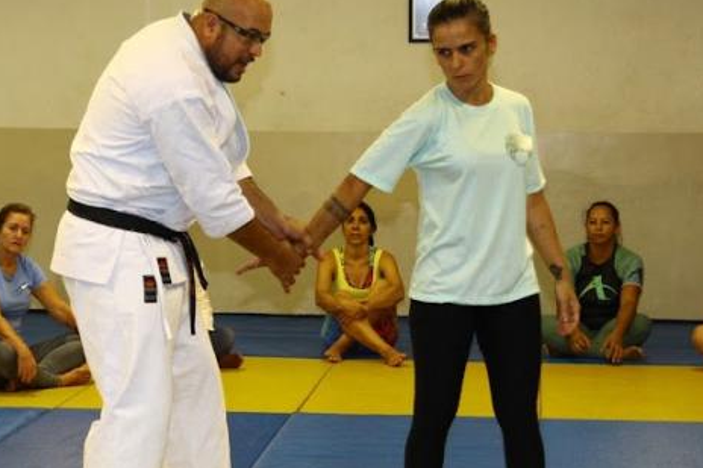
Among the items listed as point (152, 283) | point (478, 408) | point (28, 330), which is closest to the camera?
point (152, 283)

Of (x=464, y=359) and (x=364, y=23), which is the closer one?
(x=464, y=359)

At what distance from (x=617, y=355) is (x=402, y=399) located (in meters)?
1.66

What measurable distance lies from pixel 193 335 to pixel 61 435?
2.27 meters

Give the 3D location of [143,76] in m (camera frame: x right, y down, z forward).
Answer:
(-0.54, -0.41, 4.33)

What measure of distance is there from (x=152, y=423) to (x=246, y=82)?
6.41 meters

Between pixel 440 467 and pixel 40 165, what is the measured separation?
647 centimetres

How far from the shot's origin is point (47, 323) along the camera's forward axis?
1015 cm

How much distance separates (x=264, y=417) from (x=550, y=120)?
403 centimetres

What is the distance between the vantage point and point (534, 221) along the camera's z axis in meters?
4.86

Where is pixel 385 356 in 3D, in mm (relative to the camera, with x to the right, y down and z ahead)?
(176, 635, 8664)

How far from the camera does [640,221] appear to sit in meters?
10.5

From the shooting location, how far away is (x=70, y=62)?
10593mm

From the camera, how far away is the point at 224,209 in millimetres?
4281

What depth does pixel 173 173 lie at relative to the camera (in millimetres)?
4308

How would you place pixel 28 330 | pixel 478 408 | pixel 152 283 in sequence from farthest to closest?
pixel 28 330 > pixel 478 408 > pixel 152 283

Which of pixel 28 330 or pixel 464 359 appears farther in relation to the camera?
pixel 28 330

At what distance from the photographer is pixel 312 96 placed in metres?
10.6

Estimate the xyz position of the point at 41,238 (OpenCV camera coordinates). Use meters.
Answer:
(-1.99, 0.03, 10.68)

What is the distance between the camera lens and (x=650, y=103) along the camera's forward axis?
10.4 m

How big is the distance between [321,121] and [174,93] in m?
6.29

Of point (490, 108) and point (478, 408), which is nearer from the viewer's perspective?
point (490, 108)

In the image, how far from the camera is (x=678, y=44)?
10382mm
